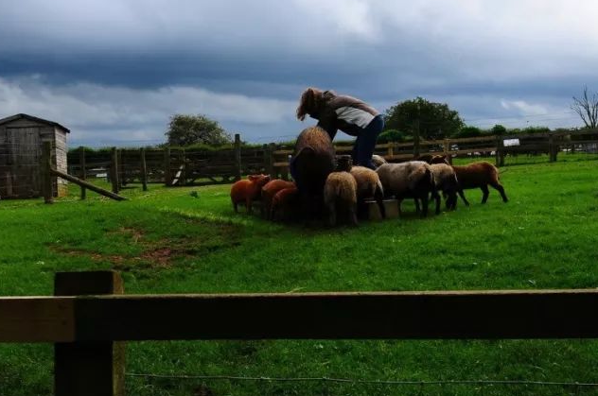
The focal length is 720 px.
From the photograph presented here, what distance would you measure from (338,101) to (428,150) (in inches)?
670

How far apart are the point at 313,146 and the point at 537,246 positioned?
5022 millimetres

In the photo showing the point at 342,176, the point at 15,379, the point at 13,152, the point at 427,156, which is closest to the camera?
the point at 15,379

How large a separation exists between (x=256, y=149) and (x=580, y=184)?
2502 centimetres

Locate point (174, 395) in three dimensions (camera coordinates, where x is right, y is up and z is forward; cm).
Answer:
(-110, -174, 661)

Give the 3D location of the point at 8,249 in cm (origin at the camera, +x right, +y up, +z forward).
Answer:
(-485, -84, 1239)

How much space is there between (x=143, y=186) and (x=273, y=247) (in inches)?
919

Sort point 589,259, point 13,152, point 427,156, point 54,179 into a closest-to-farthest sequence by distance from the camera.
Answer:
point 589,259 < point 427,156 < point 54,179 < point 13,152

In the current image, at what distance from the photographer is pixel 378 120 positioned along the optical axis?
51.0 ft

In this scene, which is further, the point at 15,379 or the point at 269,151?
the point at 269,151

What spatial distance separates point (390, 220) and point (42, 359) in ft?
26.0

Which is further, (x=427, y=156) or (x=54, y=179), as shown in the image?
(x=54, y=179)

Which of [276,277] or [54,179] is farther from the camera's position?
[54,179]

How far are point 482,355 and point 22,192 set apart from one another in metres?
30.3

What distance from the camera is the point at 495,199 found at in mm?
16512

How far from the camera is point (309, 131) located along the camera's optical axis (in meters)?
14.5

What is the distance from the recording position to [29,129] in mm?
35536

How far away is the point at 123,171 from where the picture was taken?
39089mm

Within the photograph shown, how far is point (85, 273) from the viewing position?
10.8 feet

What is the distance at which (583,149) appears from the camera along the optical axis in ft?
136

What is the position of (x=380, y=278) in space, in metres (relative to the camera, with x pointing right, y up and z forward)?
(1.08, -1.05, 9.58)

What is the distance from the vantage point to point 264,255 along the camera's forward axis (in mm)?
11408

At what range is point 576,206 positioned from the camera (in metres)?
14.2
